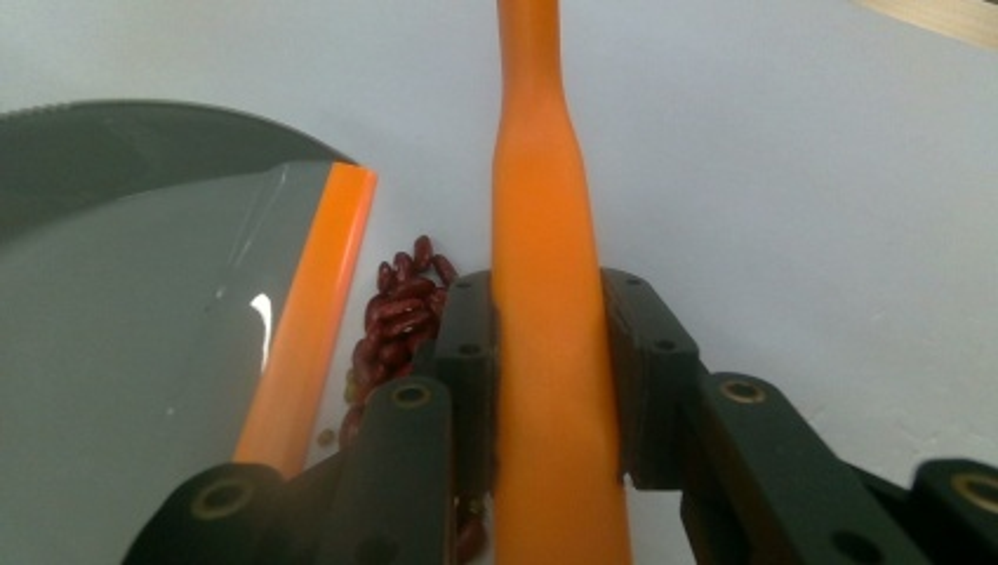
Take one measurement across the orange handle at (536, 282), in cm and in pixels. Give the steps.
Real size ≈ 2.0 cm
Endpoints: (493, 283), (598, 282)
Size in pixels = √((598 − 493)² + (283 − 282)²) = 105 px
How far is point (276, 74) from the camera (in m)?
0.232
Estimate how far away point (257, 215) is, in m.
0.189
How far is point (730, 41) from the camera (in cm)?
25.6
